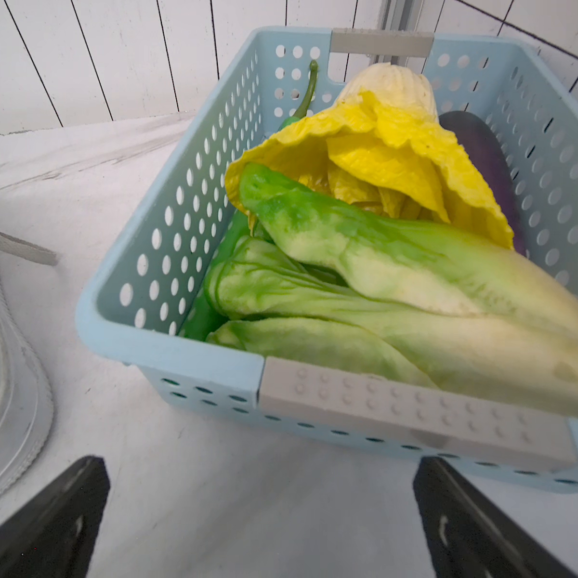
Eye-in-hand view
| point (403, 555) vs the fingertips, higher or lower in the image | Lower |
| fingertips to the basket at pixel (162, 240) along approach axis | 78 millimeters |
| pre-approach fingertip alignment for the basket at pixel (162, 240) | Left 46 millimeters, up 41 millimeters |
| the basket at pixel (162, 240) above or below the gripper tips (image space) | Above |
